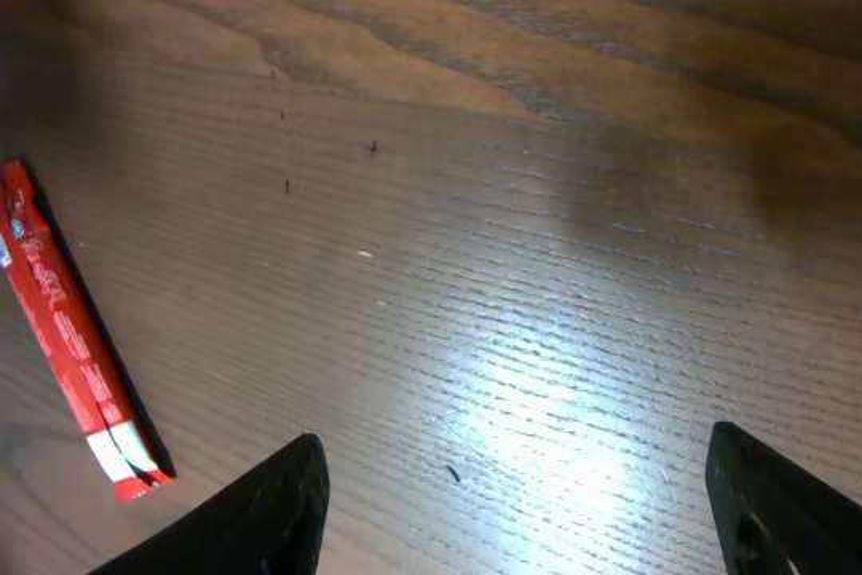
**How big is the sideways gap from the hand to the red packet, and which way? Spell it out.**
Left: nineteen centimetres

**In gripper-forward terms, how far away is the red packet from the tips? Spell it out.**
Twelve centimetres

